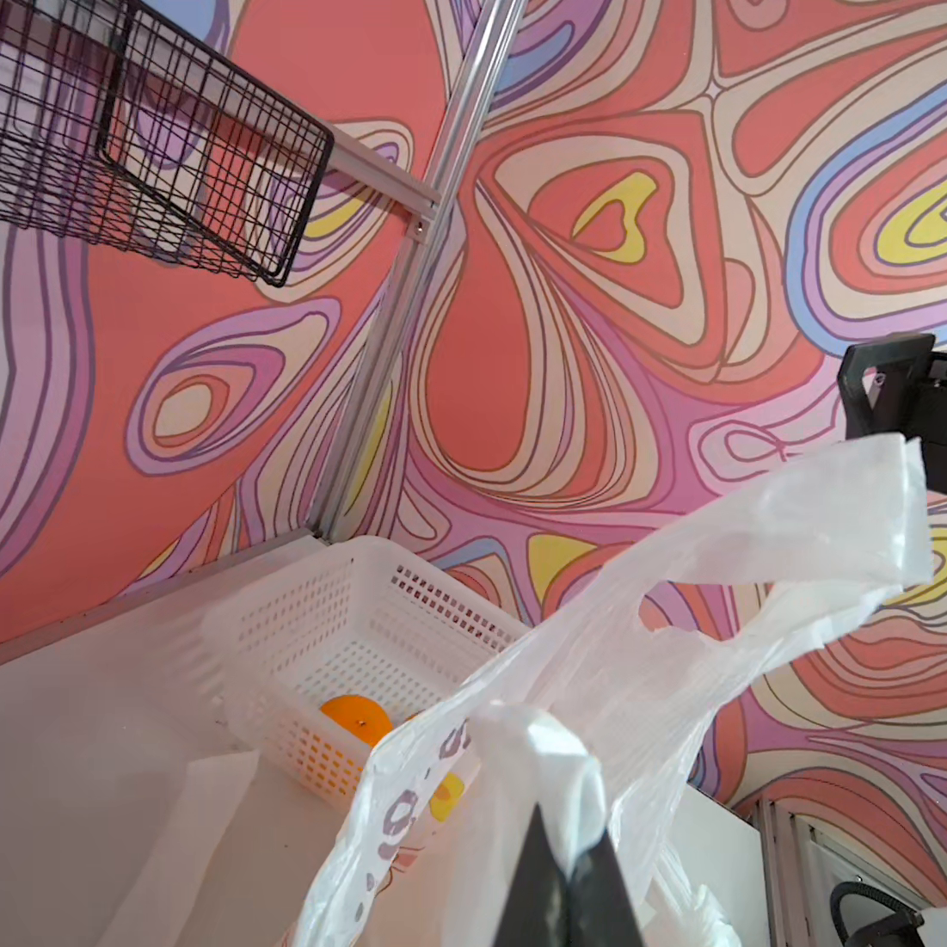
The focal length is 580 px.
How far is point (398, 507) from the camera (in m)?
0.844
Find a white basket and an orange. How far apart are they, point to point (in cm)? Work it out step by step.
White basket: at (358, 621), depth ≈ 67.5 cm
Orange: at (369, 715), depth ≈ 50.9 cm
Offset across the image ≈ 8.2 cm
Depth offset = 67.5 - 50.9 = 16.6 cm
Distance = sqrt(offset across the image^2 + depth offset^2) = sqrt(8.2^2 + 16.6^2) = 18.5 cm
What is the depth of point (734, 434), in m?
0.690
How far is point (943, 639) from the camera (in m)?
0.676
